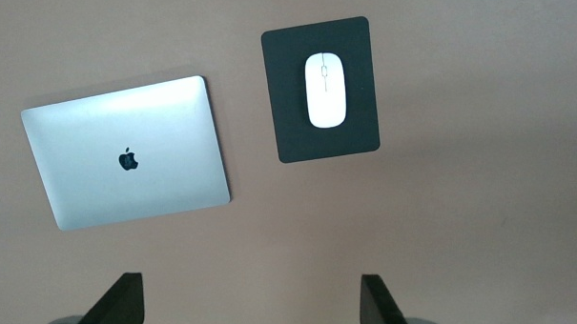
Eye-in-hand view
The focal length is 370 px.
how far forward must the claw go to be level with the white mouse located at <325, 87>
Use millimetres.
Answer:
401 mm
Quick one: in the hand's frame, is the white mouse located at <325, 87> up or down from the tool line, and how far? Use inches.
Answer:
5.0 in up
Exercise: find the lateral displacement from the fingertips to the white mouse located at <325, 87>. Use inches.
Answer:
3.4 in to the right
